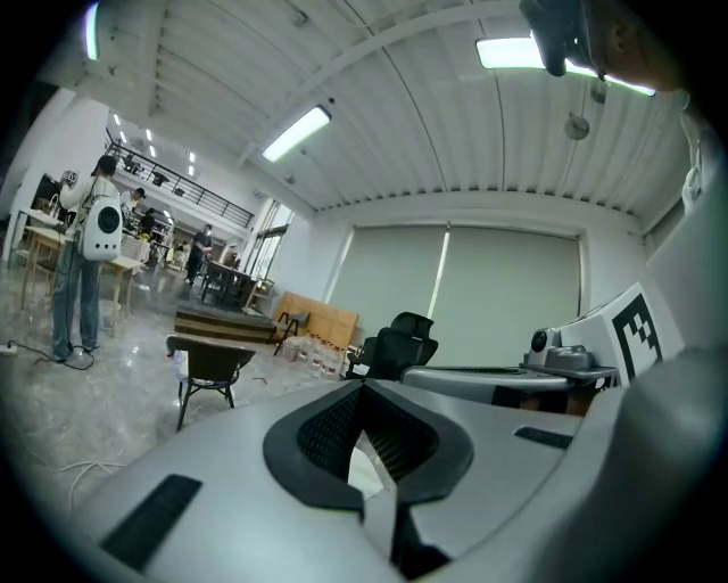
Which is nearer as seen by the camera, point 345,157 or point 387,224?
point 345,157

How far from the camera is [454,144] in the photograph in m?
1.352

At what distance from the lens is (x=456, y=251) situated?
7.084 ft

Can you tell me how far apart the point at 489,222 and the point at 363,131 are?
1921 mm

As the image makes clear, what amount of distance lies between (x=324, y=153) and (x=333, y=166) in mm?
273

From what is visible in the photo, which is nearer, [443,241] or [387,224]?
[443,241]

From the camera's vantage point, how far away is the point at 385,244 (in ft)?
9.249

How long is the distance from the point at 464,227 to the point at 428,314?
135.6cm

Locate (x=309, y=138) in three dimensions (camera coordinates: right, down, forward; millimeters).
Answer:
(-691, -2002, 1764)

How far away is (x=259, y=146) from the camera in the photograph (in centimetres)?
189.8

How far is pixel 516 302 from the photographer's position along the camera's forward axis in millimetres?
1610

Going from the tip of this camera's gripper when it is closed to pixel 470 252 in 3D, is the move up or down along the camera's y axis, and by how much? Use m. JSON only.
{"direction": "up", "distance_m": 0.571}

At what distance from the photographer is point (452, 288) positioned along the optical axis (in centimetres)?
208.2

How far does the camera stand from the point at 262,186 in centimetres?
273.5

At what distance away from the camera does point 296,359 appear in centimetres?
249.7

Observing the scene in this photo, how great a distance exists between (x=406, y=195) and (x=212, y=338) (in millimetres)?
3823

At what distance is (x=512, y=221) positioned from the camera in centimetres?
165.7

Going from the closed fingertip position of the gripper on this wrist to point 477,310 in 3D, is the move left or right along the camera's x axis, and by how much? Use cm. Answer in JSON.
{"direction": "right", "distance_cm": 137.3}

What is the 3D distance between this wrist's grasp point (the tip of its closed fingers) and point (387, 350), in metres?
1.194

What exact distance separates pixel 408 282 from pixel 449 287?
57.3cm

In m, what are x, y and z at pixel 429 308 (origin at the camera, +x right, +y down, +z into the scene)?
(0.877, 0.224, 2.180)

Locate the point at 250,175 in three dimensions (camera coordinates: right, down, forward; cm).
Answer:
(-206.4, -212.7, 249.6)

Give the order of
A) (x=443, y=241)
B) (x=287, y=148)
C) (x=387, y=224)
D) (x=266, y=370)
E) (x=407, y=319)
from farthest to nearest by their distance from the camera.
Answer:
(x=387, y=224) → (x=443, y=241) → (x=266, y=370) → (x=287, y=148) → (x=407, y=319)

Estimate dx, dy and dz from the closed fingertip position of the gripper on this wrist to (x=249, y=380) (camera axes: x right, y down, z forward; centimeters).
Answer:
(-123.0, 91.9, 143.3)

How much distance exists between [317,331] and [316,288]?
0.853 m

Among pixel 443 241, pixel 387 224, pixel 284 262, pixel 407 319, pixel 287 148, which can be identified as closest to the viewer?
pixel 407 319
